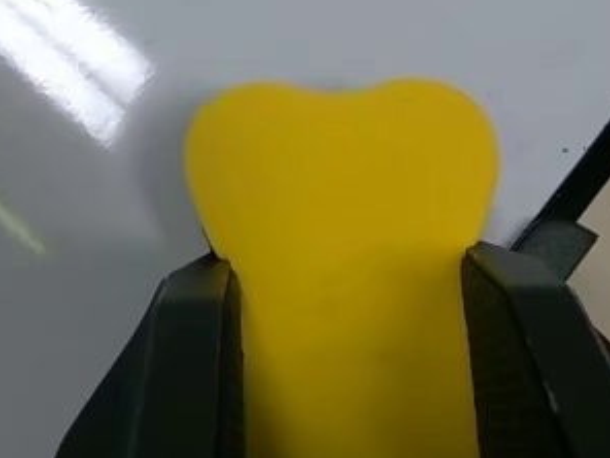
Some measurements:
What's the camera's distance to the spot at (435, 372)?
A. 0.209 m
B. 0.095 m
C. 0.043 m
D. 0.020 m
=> B.
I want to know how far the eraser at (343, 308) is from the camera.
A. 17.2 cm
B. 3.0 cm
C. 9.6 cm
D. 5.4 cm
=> C.
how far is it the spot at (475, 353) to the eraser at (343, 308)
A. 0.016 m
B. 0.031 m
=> A.
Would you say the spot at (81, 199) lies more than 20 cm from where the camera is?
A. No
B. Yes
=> A.
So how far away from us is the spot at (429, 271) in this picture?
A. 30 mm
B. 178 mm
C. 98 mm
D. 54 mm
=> C.
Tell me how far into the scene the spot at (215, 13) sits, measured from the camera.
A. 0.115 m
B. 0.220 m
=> A.
